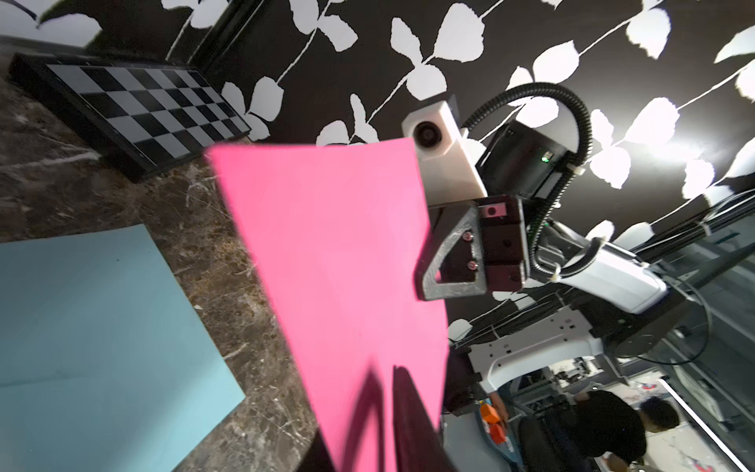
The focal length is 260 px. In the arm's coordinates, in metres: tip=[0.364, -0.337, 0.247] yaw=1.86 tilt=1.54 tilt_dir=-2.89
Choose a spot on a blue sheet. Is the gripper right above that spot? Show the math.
Blue sheet: at (119, 386)
Going straight down, the gripper lands at: (371, 378)
Error right in the image ≈ -0.051 m
Error up in the image ≈ 0.070 m (measured parallel to the ground, though from here the point appears below the landing spot)
Image right, in the arm's axes = (cos(yaw), sin(yaw)) = (cos(1.86), sin(1.86)) = (-0.285, 0.958)
Image up, in the arm's axes = (-sin(yaw), cos(yaw)) = (-0.958, -0.285)
Move = error right × image right + error up × image up = -0.051 × (-0.285, 0.958) + 0.070 × (-0.958, -0.285) = (-0.053, -0.069) m
Target = tip + move = (0.364, -0.337) + (-0.053, -0.069) = (0.311, -0.406) m
Distance to move = √((-0.053)² + (-0.069)²) = 0.087 m
Lined up (within 0.02 m)? 0.087 ≥ 0.02, so no
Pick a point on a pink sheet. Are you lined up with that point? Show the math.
Pink sheet: at (328, 210)
Going straight down, the gripper lands at: (371, 378)
Error right in the image ≈ -0.052 m
Error up in the image ≈ 0.007 m
Image right, in the arm's axes = (cos(yaw), sin(yaw)) = (cos(1.86), sin(1.86)) = (-0.285, 0.958)
Image up, in the arm's axes = (-sin(yaw), cos(yaw)) = (-0.958, -0.285)
Move = error right × image right + error up × image up = -0.052 × (-0.285, 0.958) + 0.007 × (-0.958, -0.285) = (0.008, -0.052) m
Target = tip + move = (0.364, -0.337) + (0.008, -0.052) = (0.372, -0.389) m
Distance to move = √(0.008² + (-0.052)²) = 0.053 m
Lined up (within 0.02 m)? 0.053 ≥ 0.02, so no
